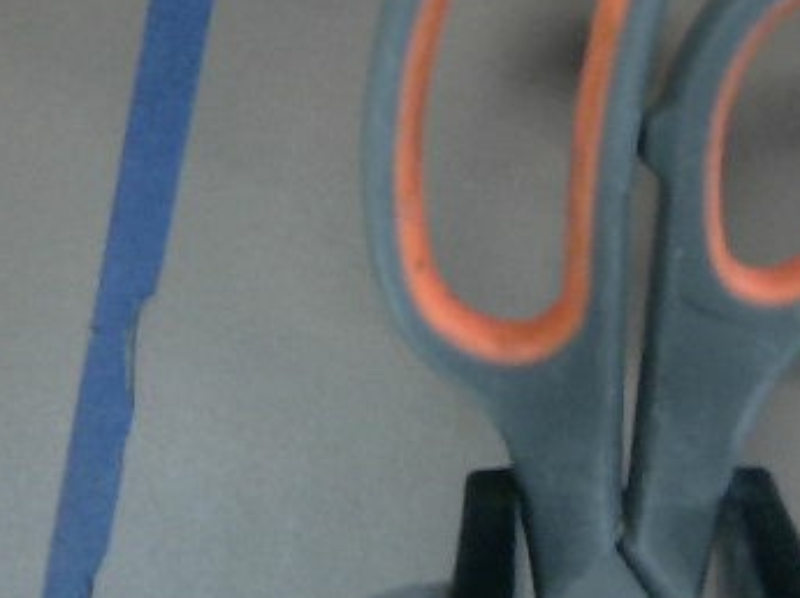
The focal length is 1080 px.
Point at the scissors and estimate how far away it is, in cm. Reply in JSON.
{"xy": [617, 555], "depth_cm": 14.6}
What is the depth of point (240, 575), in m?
0.190
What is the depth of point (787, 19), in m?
0.166
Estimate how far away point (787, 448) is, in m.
0.180
